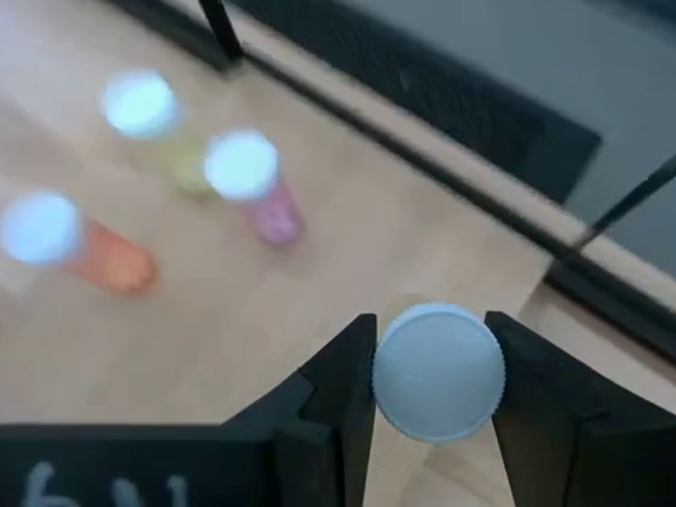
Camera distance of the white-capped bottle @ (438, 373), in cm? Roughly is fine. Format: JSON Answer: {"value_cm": 9}
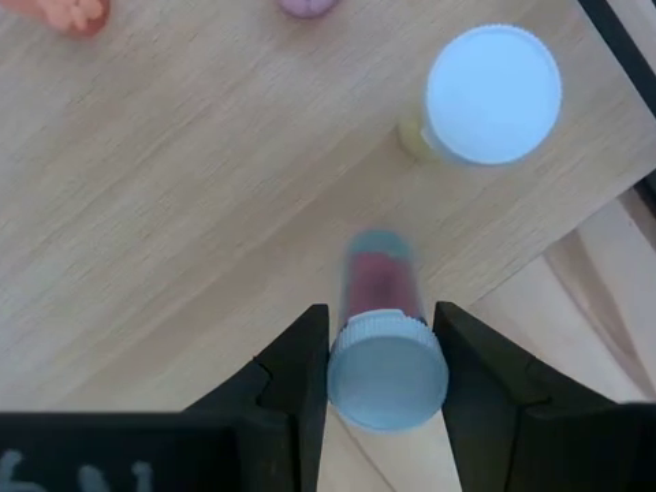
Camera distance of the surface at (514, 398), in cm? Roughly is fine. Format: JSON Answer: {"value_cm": 6}
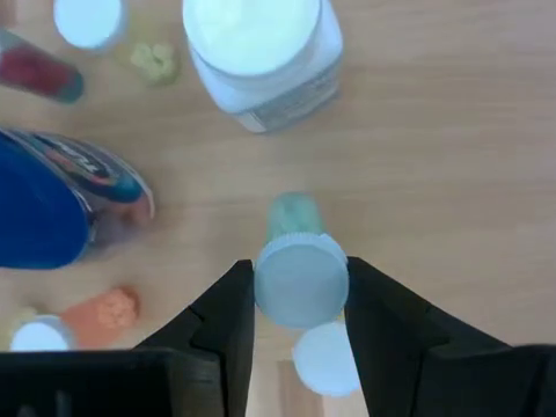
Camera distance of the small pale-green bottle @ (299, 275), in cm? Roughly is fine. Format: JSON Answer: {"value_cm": 10}
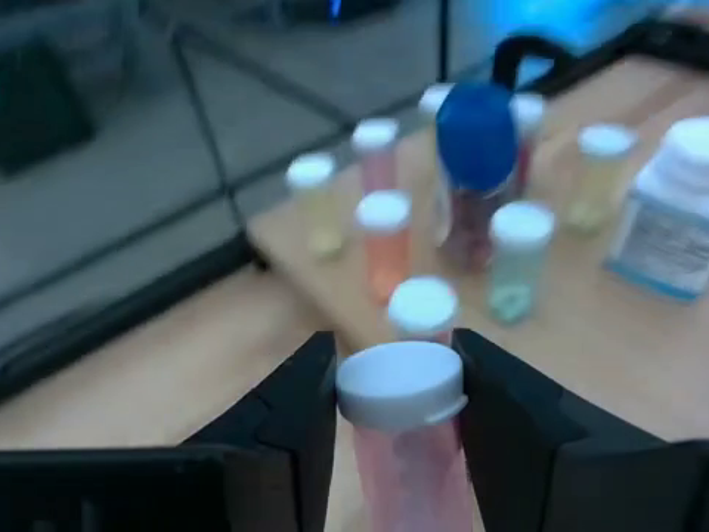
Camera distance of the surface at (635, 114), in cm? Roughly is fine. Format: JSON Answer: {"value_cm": 47}
